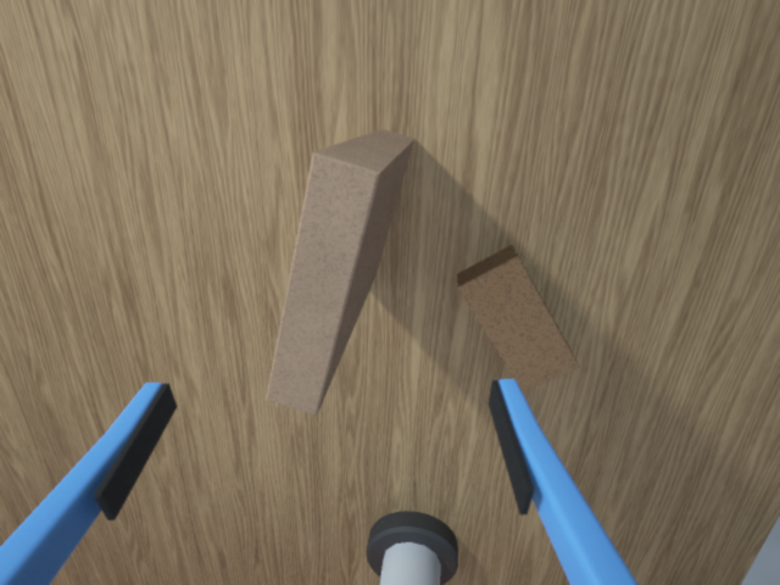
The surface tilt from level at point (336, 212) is 0°.
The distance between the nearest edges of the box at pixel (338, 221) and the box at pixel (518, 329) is 57 mm.
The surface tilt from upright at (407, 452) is 90°.
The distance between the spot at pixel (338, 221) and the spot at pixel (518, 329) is 194 mm.
